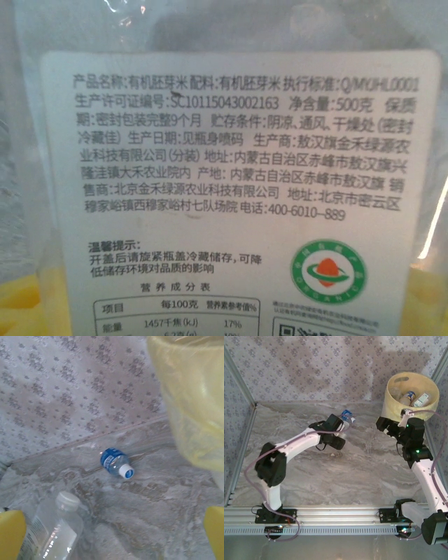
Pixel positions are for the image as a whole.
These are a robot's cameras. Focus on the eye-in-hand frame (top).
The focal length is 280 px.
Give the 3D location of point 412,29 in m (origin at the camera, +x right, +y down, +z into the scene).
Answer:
(0.134, -0.101, 0.197)

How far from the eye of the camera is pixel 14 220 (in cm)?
20.5

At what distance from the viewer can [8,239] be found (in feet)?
0.671

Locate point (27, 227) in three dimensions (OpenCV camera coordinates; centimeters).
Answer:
(-15.2, 4.5, 20.5)

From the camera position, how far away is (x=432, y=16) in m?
0.196

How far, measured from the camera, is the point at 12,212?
205mm

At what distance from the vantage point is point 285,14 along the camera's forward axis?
203 mm

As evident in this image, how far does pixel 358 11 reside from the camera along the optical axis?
199mm

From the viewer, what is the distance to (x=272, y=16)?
204mm

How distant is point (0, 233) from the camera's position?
0.205 m

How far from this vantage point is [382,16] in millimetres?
198
